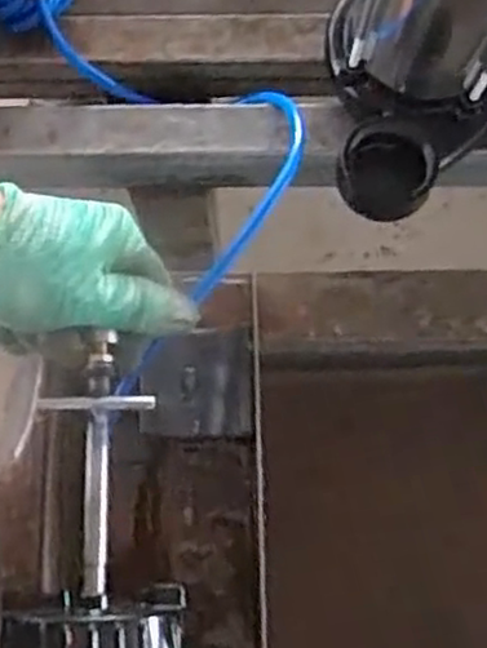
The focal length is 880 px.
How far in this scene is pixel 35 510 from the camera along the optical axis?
1.644 feet

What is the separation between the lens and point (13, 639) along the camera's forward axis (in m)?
0.41

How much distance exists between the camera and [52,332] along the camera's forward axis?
43.2cm

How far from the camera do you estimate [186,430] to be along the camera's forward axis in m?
0.50

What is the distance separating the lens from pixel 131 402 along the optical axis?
1.425ft

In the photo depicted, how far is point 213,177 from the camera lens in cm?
57.9

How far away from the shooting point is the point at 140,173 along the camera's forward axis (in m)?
0.56

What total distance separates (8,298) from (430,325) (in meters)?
0.25

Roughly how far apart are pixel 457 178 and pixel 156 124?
0.21 meters

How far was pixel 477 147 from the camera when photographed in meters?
0.55

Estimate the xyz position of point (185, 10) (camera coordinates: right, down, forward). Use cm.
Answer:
(-3.9, -21.1, 57.0)

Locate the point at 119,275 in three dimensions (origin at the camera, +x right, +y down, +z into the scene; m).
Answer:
(-0.061, -0.024, 0.428)

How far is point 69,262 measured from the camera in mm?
410

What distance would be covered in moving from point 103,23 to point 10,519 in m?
0.32

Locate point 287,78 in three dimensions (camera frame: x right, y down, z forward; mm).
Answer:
(30, -167, 583)

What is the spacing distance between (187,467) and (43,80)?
0.29 meters
